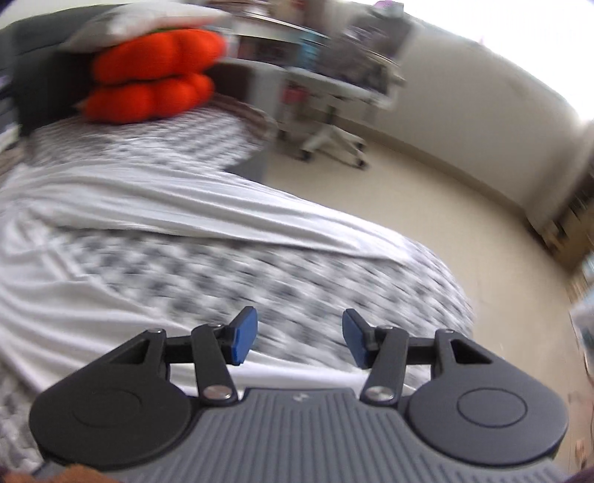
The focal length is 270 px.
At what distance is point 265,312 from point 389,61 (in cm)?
144.3

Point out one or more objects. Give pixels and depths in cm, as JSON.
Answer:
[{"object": "quilt", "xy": [260, 282], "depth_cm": 24.3}, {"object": "wheeled chair", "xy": [334, 138], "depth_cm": 151.4}]

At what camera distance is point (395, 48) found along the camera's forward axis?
1.14m

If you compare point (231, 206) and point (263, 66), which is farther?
point (263, 66)

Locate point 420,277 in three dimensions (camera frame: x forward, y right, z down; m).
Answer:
(0.297, 0.142, 0.035)

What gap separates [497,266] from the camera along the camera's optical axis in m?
1.07

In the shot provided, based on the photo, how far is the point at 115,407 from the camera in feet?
0.14

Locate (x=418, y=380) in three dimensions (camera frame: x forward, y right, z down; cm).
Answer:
(18.8, 9.8, 10.8)

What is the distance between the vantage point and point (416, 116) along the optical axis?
5.645ft

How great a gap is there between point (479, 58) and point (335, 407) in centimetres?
219.0

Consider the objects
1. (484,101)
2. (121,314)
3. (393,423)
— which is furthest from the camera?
(484,101)

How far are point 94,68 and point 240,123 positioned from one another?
0.45 meters

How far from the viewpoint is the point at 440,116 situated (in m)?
1.64

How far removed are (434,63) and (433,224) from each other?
1236 millimetres

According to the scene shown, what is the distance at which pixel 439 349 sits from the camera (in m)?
0.07

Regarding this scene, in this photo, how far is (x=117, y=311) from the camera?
0.605 feet

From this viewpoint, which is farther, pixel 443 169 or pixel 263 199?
pixel 443 169

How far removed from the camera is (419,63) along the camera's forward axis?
4.897 feet
